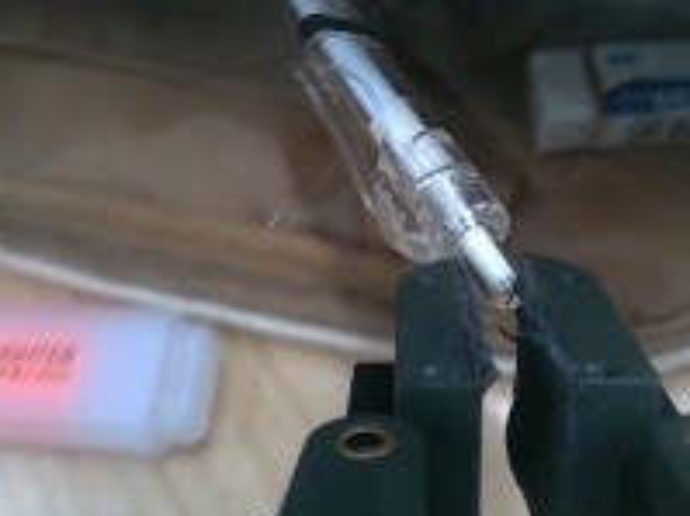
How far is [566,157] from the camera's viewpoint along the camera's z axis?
0.467 ft

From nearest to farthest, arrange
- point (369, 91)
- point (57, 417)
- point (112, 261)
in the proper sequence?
point (369, 91) → point (57, 417) → point (112, 261)

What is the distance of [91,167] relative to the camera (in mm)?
162

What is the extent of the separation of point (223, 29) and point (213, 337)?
0.072 meters

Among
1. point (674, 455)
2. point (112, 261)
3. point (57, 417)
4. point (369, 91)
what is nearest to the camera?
point (674, 455)

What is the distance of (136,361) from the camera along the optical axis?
0.133 metres

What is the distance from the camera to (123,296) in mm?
149

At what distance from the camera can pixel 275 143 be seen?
0.514 feet

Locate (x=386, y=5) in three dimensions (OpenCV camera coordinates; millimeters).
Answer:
(9, -55, 165)

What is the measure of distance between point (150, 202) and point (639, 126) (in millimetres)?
96

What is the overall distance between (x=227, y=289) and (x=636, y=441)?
91mm

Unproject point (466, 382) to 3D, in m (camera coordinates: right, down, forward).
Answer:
(0.012, 0.012, 0.070)

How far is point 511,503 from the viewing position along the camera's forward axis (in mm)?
122

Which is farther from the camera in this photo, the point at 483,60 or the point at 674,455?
the point at 483,60

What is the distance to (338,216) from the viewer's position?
5.74 inches

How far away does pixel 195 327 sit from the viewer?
13.9 cm

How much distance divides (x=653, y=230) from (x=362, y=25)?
0.064 m

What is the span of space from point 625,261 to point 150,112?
4.02 inches

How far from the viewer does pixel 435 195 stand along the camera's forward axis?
0.096 meters

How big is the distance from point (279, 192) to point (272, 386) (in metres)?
0.038

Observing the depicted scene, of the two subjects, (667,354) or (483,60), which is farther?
(483,60)

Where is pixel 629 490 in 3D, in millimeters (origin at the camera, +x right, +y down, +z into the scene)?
(28, 23, 71)

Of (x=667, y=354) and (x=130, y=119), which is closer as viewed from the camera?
(x=667, y=354)
